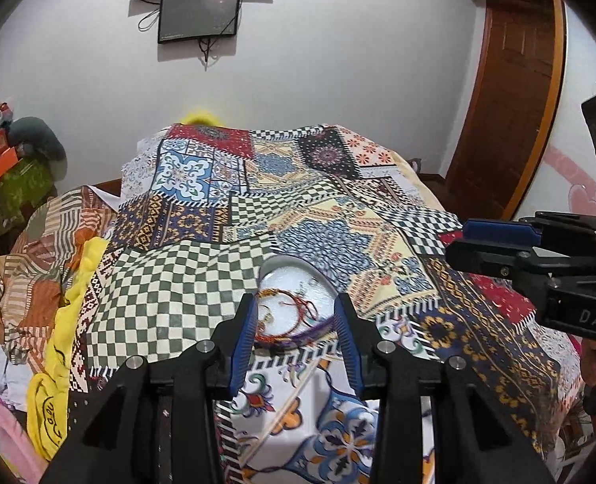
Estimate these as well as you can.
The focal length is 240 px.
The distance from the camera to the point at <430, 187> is 197.2 cm.
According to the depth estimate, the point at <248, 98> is 115.8 cm from the camera.
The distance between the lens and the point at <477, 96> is 133.0 cm.
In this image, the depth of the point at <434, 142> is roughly 174.4 cm.
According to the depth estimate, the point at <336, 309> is 11.6 cm from the camera.
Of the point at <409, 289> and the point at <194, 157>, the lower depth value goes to the point at <409, 289>.
